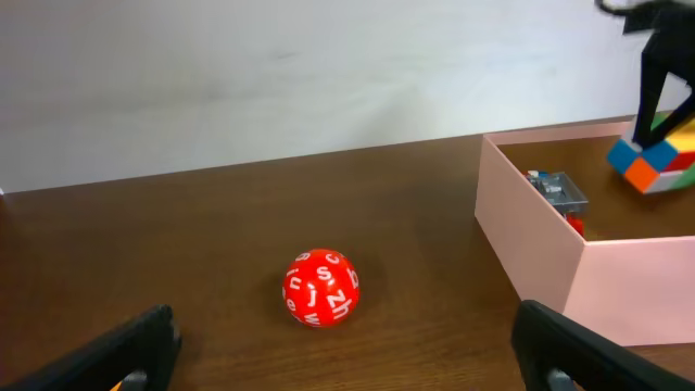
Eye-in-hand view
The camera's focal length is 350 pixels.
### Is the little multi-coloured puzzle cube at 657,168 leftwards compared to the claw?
no

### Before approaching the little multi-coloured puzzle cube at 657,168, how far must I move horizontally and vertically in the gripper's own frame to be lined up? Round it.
right 27cm; down 4cm

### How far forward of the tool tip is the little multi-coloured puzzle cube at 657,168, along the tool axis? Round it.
approx. 21cm

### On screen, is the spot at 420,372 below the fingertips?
yes

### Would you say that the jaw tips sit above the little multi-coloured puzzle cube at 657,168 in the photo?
no

